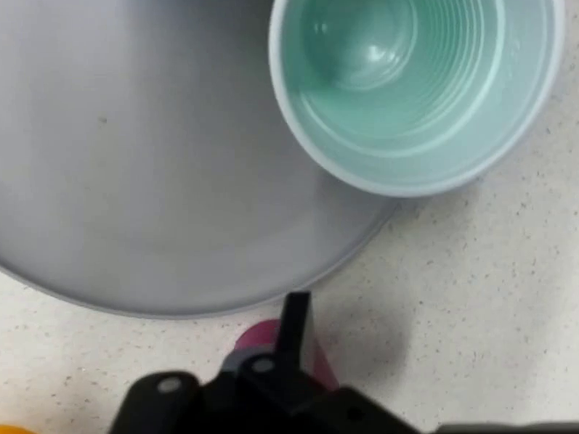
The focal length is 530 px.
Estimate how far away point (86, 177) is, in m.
0.268
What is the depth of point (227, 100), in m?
0.267
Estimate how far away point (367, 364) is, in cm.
36.4
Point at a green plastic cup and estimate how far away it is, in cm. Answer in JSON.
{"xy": [416, 126], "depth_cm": 22.0}
